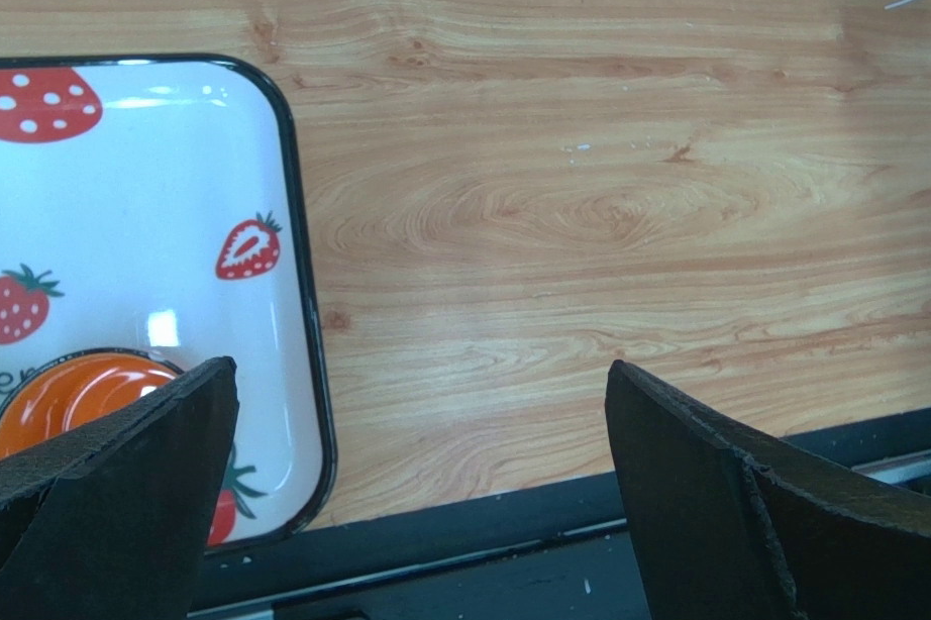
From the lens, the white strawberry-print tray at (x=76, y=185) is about 34 cm away.
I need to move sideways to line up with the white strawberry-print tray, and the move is 18 cm to the left.
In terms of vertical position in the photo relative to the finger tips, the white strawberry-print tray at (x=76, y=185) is further up.
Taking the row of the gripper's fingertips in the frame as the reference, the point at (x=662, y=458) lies below it.
